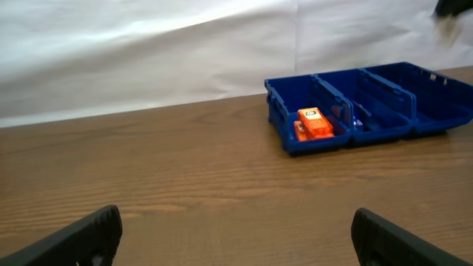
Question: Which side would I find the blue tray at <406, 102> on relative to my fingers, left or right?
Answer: Right

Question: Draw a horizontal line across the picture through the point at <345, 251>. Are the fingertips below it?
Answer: No

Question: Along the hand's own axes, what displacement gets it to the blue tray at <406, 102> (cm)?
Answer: 25.3 centimeters to the right, 4.7 centimeters down and 29.7 centimeters forward

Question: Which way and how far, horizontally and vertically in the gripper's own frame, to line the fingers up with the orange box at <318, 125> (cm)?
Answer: 12.0 centimeters to the right and 8.6 centimeters down

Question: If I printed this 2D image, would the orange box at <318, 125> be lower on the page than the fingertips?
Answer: No

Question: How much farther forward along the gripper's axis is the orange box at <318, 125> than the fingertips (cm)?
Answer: Approximately 28.6 centimeters

